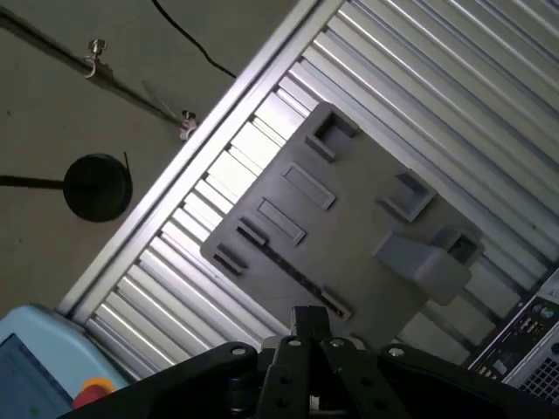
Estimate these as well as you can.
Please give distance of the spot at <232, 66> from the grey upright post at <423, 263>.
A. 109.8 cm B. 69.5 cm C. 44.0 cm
A. 109.8 cm
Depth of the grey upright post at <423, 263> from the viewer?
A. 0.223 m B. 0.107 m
A. 0.223 m
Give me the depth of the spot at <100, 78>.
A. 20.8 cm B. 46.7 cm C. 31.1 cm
B. 46.7 cm
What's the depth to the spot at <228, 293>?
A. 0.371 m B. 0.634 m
A. 0.371 m
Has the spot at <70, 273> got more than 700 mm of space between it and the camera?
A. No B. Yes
B. Yes
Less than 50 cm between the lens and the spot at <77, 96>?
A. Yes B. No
B. No
